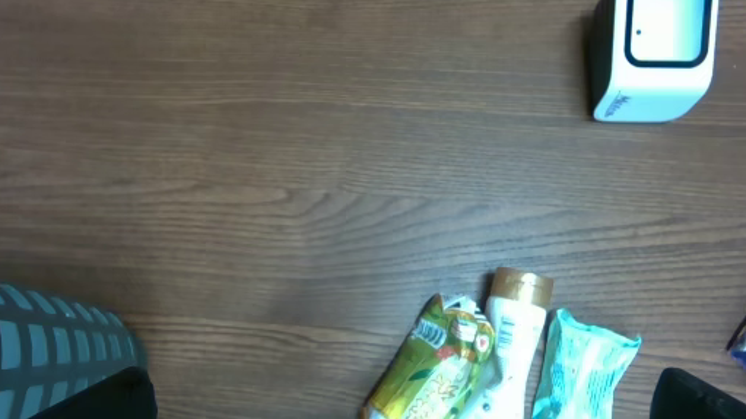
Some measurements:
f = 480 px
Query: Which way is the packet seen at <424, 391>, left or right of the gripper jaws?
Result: right
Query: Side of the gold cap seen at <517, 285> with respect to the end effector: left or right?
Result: right
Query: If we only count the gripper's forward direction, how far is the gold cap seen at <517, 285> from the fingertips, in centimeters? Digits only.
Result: 25
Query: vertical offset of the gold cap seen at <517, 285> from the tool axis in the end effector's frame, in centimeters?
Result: down by 13
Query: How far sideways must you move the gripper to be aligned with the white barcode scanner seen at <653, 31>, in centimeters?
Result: right by 22
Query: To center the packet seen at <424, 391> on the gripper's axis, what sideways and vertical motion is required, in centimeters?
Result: right by 2 and down by 20
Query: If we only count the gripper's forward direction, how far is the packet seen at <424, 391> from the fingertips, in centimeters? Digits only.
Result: 20
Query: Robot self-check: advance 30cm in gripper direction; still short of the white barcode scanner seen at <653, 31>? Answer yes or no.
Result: Yes
